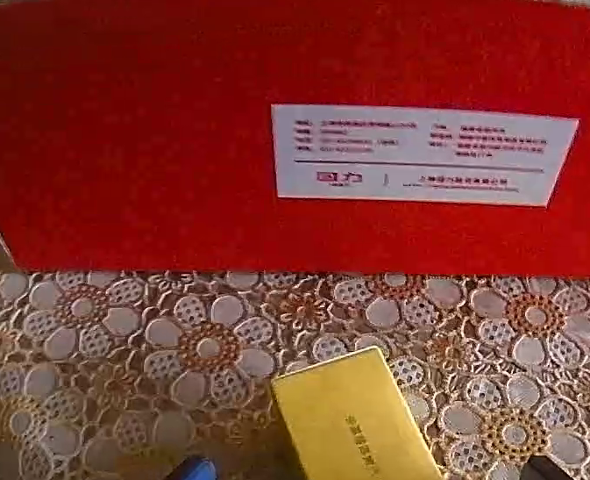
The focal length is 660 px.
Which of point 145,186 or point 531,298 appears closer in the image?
point 145,186

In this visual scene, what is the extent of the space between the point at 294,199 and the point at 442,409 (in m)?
0.07

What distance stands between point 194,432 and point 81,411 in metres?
0.04

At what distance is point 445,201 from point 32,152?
0.12 m

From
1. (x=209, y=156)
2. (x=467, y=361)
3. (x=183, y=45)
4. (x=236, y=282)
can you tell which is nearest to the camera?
(x=183, y=45)

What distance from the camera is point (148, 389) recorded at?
192 millimetres

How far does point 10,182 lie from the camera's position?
7.19 inches

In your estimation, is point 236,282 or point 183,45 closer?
point 183,45

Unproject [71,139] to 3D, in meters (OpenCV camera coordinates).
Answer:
(-0.060, -0.028, 0.169)

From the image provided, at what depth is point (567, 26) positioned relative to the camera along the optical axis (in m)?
0.13

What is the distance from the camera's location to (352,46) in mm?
142

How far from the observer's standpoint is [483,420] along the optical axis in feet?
0.59

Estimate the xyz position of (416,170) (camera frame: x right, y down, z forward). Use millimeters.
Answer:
(32, -19, 174)

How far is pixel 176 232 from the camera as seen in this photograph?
200 mm

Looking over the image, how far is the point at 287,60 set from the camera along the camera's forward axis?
14.6cm

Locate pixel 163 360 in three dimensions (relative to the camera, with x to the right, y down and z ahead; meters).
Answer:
(-0.041, 0.036, 0.198)

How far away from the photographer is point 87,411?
0.617ft

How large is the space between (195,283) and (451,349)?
0.281 feet

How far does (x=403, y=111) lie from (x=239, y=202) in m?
0.06

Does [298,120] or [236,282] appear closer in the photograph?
[298,120]

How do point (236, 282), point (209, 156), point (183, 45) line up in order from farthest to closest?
1. point (236, 282)
2. point (209, 156)
3. point (183, 45)

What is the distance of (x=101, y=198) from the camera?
0.19m
